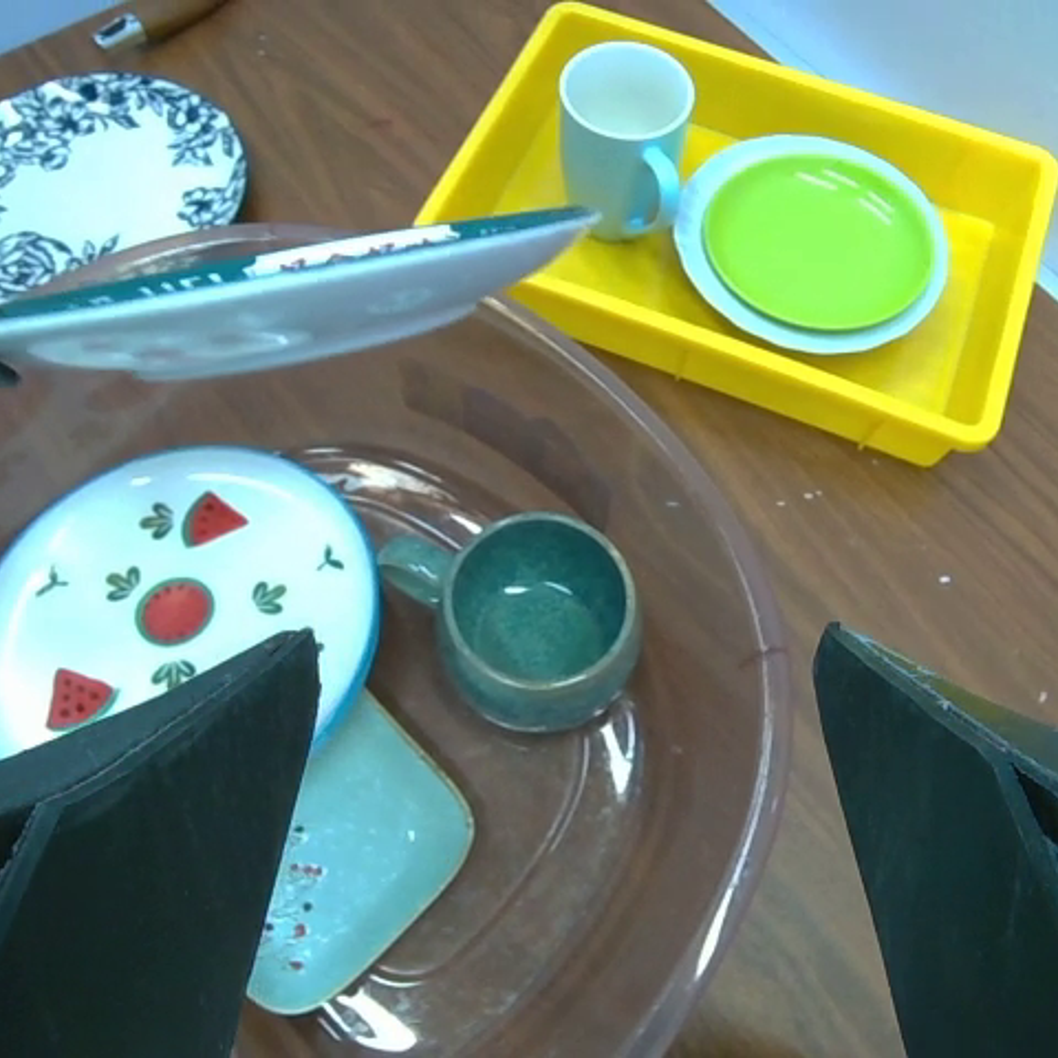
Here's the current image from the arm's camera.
If something struck the lime-green plate seen at [823, 241] on its right as seen in the photo, would the lime-green plate seen at [823, 241] move toward the middle or the edge of the frame?
(A) the edge (B) the middle
B

Where should a robot be, left or right of the blue-floral plate seen at [82, 166], to pull it away from the side edge of the picture it's nearest?
(A) left (B) right
B

Cutting the print down the middle and keeping only the left piece, would you still have most of the blue-floral plate seen at [82, 166]?
(A) yes (B) no
A

